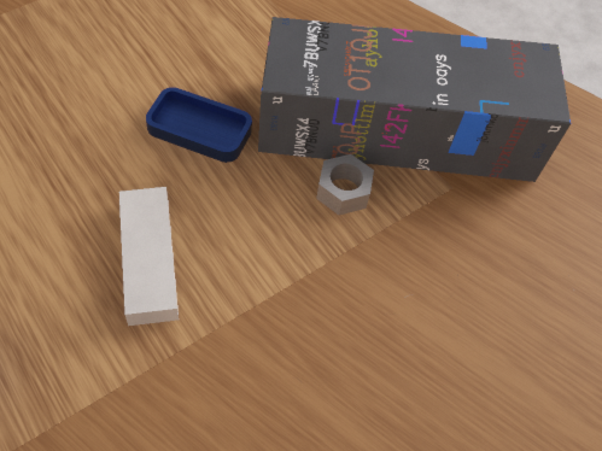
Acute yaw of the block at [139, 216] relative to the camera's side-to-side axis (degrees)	80°
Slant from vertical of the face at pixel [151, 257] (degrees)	90°
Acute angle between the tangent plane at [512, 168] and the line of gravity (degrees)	0°
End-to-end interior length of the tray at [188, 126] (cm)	6.1 centimetres
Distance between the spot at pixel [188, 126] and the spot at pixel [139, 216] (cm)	8.5 centimetres
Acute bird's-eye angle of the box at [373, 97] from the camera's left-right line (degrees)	5°
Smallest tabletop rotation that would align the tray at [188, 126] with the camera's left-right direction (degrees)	21°
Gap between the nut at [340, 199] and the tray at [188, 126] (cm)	5.6 centimetres
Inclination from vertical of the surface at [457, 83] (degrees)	90°
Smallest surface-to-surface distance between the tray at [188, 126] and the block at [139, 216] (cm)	4.2 centimetres
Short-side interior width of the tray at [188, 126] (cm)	3.0 centimetres
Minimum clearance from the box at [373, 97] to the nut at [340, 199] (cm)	0.6 centimetres
